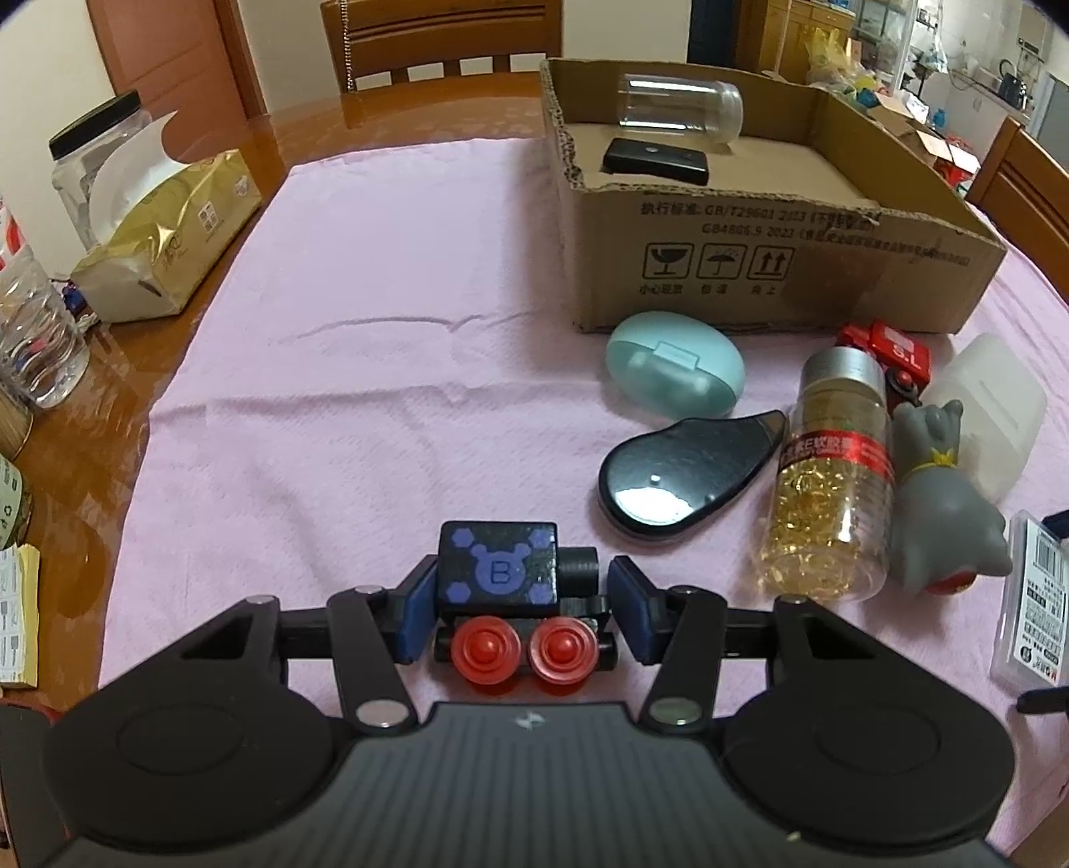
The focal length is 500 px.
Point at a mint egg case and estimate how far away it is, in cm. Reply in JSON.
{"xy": [675, 364], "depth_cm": 18.5}
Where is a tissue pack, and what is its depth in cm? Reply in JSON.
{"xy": [168, 234], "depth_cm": 22.9}
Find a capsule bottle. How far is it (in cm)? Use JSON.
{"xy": [836, 481], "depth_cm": 13.5}
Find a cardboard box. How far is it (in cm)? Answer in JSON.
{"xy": [769, 268], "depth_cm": 18.8}
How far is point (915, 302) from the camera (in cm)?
19.8
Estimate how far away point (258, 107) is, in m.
1.488
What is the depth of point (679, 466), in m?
0.172
